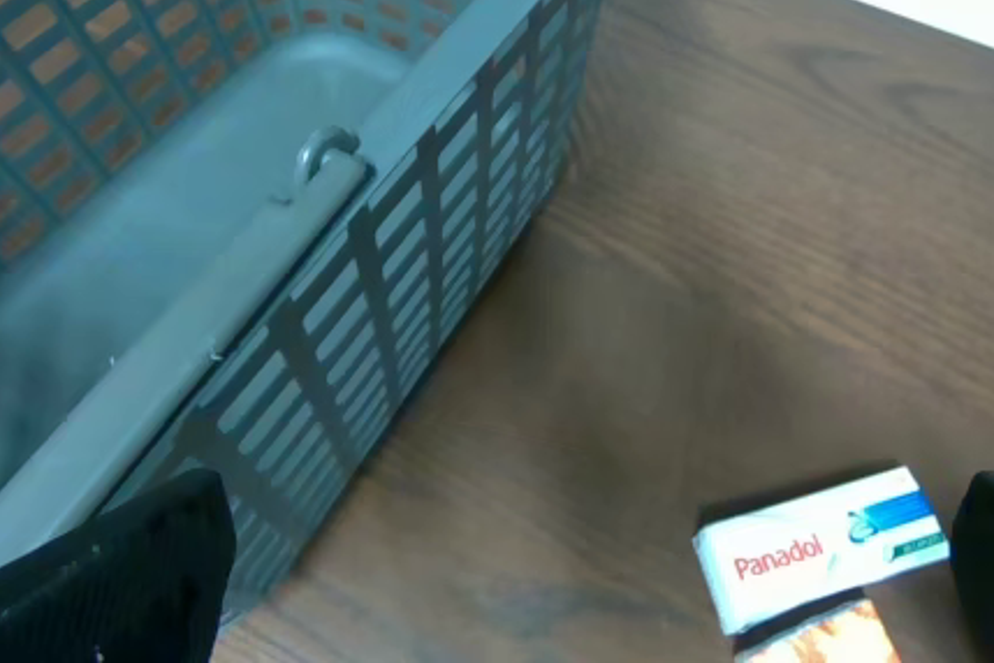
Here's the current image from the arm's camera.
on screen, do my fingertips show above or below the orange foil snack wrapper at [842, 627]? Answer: above
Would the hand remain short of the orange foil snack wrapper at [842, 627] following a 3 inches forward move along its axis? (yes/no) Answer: yes
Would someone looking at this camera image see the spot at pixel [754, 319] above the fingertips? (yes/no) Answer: yes
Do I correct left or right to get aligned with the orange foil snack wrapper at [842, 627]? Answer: right
